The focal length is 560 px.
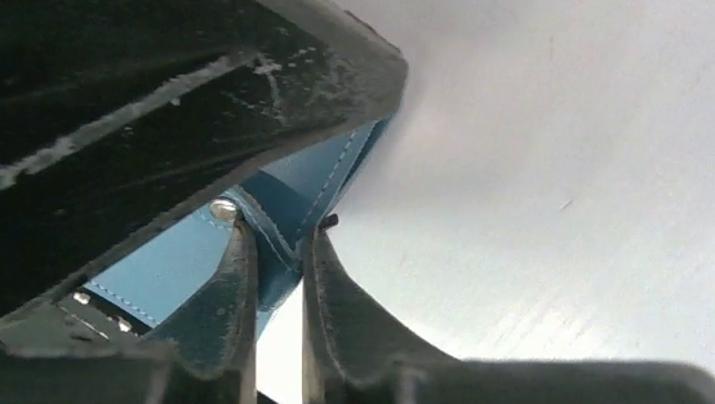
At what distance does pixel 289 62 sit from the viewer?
79mm

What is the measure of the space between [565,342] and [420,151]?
0.064m

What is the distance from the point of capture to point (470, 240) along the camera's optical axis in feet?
0.506

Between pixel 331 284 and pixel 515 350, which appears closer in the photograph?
pixel 331 284

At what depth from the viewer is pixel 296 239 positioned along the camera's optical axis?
140 mm

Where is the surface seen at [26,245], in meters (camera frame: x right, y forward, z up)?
(-0.045, 0.071, -0.006)

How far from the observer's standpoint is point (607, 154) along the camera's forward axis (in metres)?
0.142

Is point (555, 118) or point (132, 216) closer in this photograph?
point (132, 216)

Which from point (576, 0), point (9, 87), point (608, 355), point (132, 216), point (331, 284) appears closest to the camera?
point (9, 87)

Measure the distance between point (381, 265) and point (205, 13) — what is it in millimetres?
107

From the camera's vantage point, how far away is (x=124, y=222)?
0.079 metres

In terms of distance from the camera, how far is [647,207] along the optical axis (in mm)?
144

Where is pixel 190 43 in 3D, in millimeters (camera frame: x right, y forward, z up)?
(-21, 67, 20)

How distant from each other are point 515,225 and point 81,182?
110mm

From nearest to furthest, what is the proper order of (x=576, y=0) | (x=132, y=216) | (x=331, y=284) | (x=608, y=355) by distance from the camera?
(x=132, y=216) < (x=331, y=284) < (x=576, y=0) < (x=608, y=355)

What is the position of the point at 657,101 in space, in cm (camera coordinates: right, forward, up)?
(6.9, 13.7, 2.4)

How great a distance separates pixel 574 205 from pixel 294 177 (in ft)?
0.232

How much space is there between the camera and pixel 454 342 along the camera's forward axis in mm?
163

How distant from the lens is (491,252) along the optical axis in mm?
154

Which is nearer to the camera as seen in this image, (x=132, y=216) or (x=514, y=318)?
(x=132, y=216)

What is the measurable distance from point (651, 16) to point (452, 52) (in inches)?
1.73

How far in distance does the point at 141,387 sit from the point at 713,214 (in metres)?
0.146

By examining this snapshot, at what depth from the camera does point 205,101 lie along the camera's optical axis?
0.077m
